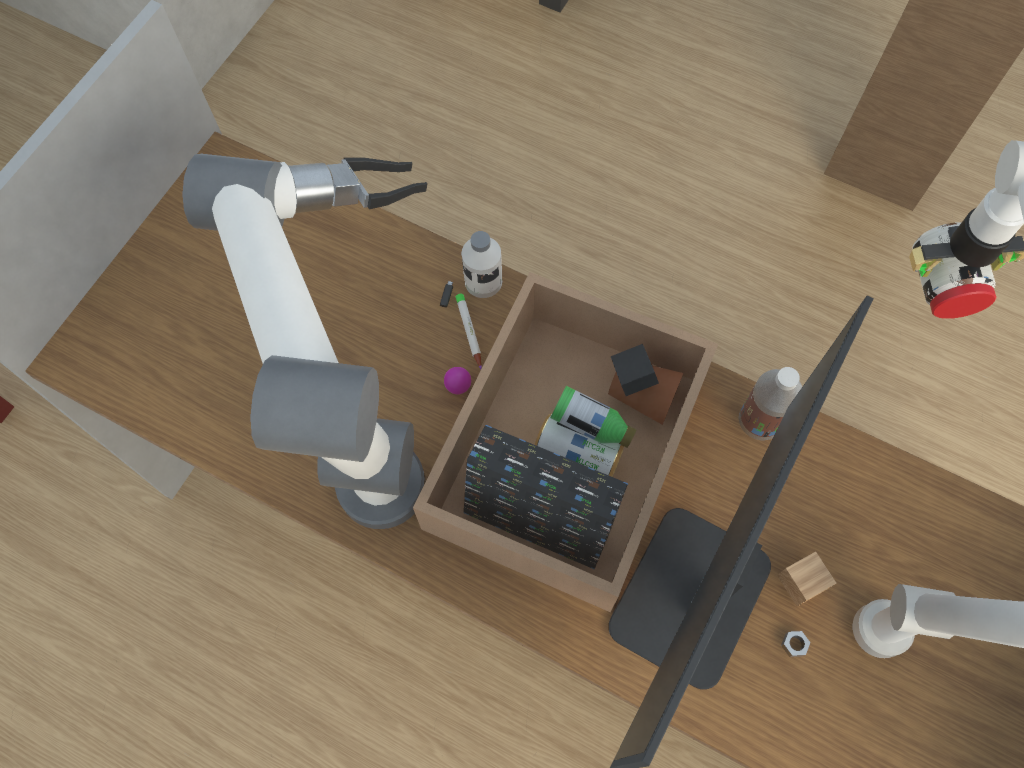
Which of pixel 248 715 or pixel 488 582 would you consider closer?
pixel 488 582

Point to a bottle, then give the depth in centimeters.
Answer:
(592, 418), 135.9 centimeters

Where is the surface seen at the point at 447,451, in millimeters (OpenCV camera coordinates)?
(-90, 94, 1337)

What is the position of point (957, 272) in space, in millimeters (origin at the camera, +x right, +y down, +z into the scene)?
(571, -143, 1228)

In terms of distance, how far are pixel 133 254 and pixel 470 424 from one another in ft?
2.200

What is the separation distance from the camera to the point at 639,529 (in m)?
1.292

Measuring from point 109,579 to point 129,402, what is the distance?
0.783 m

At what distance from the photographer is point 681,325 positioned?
2.334 meters

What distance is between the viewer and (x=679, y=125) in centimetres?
256.4

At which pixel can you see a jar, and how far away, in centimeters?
(955, 280), 122.6 centimeters

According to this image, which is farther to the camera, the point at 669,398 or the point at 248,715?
the point at 248,715

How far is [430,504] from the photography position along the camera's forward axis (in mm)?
1308

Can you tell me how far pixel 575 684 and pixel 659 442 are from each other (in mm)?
778

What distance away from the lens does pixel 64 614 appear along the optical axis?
6.821ft

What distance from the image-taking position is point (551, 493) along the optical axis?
1.256 metres

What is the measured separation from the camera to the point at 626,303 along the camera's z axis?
7.738ft

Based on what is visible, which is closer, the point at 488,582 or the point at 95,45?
the point at 488,582

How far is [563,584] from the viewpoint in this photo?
52.51 inches

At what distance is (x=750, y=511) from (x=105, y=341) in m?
1.058
